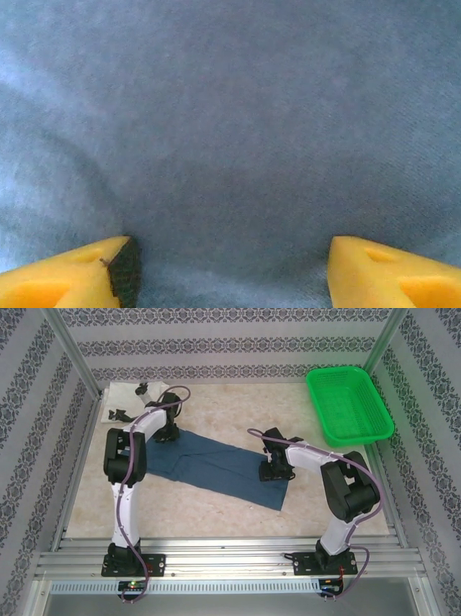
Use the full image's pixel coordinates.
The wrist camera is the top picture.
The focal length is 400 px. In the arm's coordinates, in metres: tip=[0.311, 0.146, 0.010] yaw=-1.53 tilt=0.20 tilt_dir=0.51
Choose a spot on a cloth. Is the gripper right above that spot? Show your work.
Cloth: pixel (231, 64)
Going straight down, the gripper lands at: (234, 252)
Offset right in the image ≈ 0.000 m
Offset up in the image ≈ 0.046 m
Image right, in the arm's axes = (cos(yaw), sin(yaw)) = (cos(-1.53), sin(-1.53)) = (0.041, -0.999)
Image up, in the arm's axes = (-sin(yaw), cos(yaw)) = (0.999, 0.041)
Move = offset right × image right + offset up × image up = 0.000 × (0.041, -0.999) + 0.046 × (0.999, 0.041) = (0.046, 0.002) m
Target = tip + move = (0.311, 0.146) + (0.046, 0.002) = (0.357, 0.148) m
Distance to move = √(0.046² + 0.002²) = 0.046 m
Lined up (within 0.02 m)? 0.046 ≥ 0.02, so no
